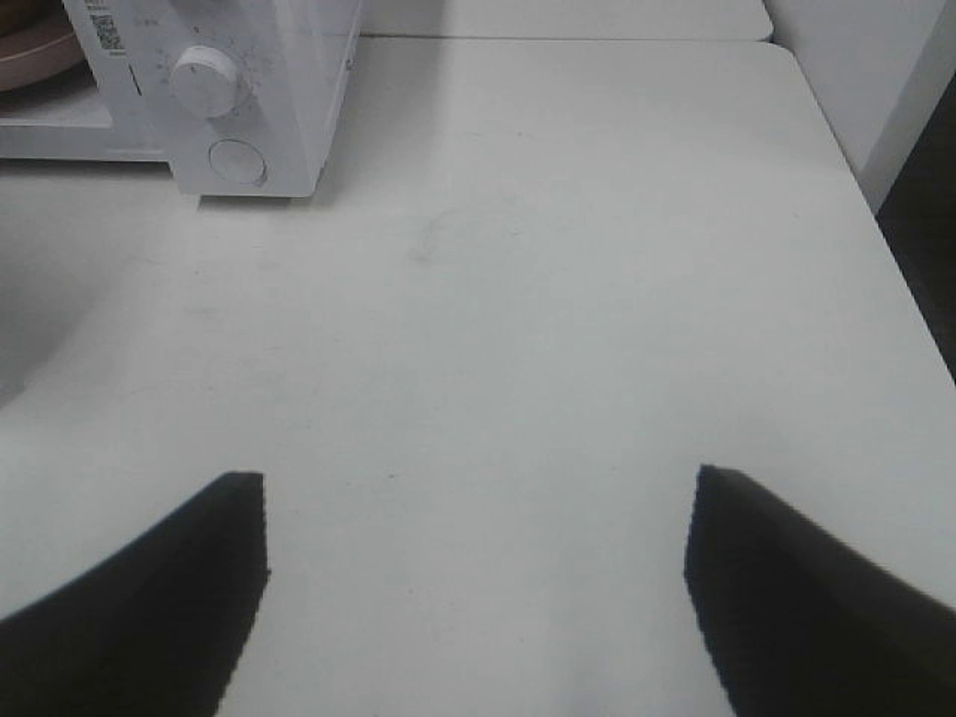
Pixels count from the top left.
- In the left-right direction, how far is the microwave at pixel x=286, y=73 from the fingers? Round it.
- left: 11 cm
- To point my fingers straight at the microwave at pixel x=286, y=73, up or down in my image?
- up
